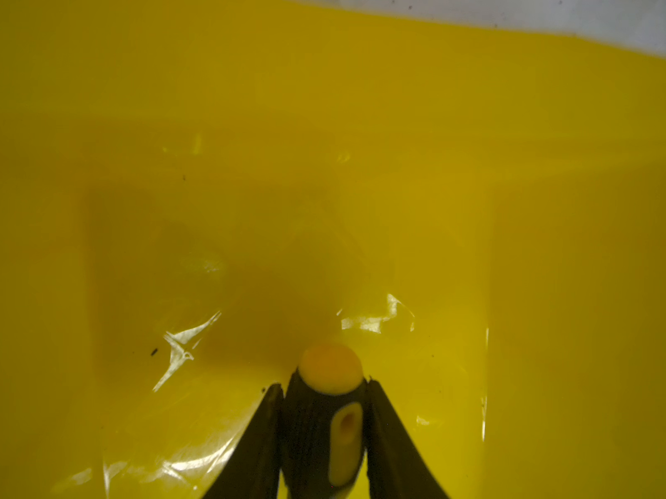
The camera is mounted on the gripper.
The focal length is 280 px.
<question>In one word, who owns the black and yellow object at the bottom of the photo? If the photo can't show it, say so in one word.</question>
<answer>Unknown</answer>
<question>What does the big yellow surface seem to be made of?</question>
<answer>It seems to be made of shiny plastic.</answer>
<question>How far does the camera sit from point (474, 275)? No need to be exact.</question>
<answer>About 0.12 m from the camera.</answer>
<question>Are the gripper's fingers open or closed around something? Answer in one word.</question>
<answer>Closed</answer>
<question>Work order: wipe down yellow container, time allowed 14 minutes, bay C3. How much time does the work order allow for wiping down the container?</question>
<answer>The work order allows 14 minutes.</answer>
